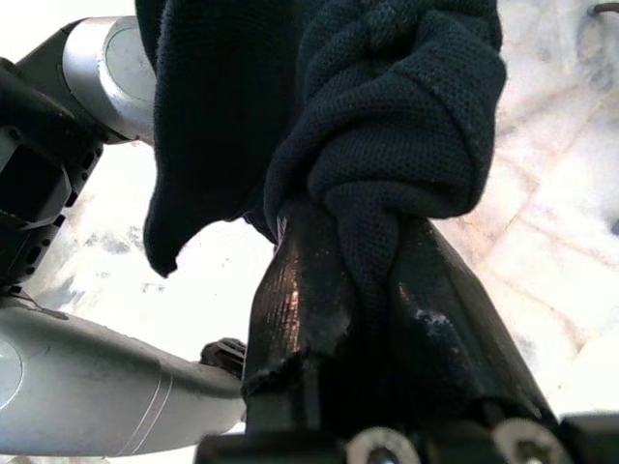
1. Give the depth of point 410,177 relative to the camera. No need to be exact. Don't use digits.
Sixty-one millimetres
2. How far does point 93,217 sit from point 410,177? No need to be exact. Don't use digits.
One thousand eighty-two millimetres
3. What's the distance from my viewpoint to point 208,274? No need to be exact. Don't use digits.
Eight hundred ninety-two millimetres
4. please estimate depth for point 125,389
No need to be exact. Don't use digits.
Two hundred ninety-five millimetres
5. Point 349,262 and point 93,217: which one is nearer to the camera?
Point 349,262
